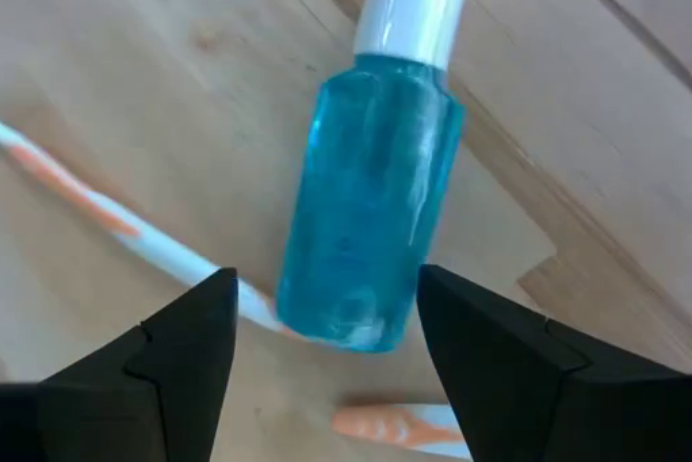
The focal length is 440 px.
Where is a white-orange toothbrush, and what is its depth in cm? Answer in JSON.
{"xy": [80, 198], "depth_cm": 14.5}
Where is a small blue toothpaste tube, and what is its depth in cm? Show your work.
Location: (367, 190)
Edges: (308, 138), (450, 173)
Span in pixels = sqrt((450 - 308)^2 + (173 - 138)^2) = 146 px
Real span: about 3.5 cm
Depth = focal length * real span / span in pixels = 440 * 3.5 / 146 = 10.5 cm
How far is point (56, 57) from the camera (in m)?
0.144
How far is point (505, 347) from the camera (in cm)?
7.5
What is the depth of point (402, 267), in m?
0.105
